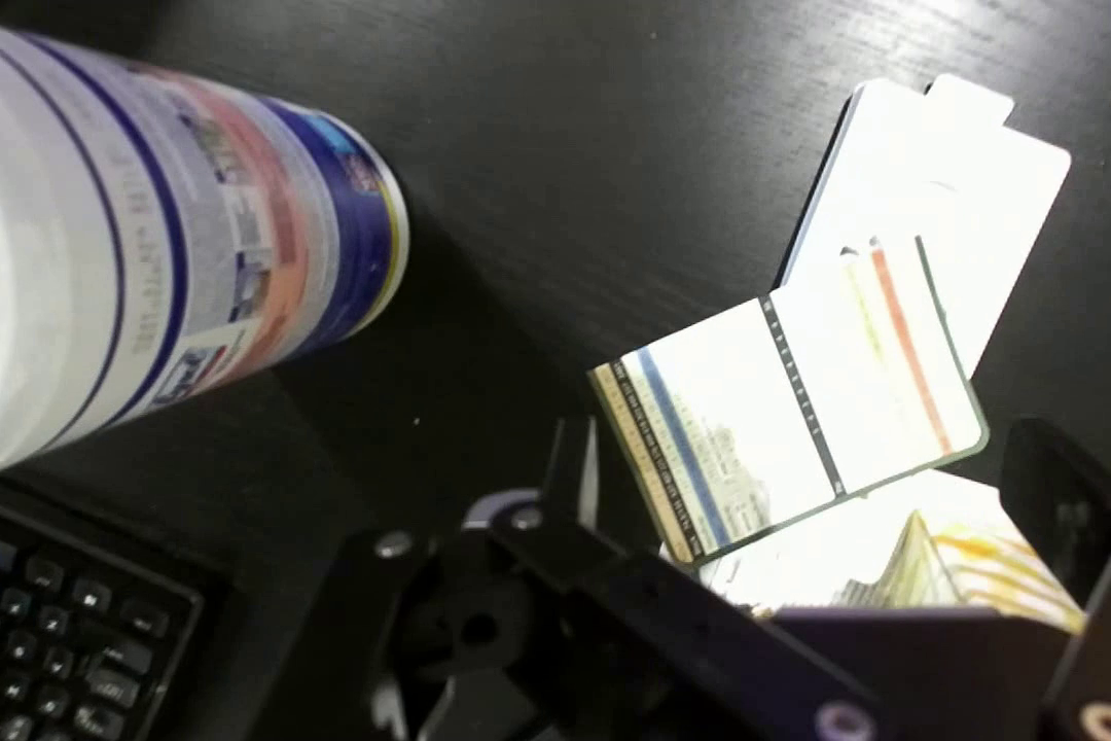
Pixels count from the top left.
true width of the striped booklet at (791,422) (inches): 3.9
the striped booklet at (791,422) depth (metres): 0.338
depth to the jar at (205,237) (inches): 7.7
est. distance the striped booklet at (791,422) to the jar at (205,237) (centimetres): 23.3
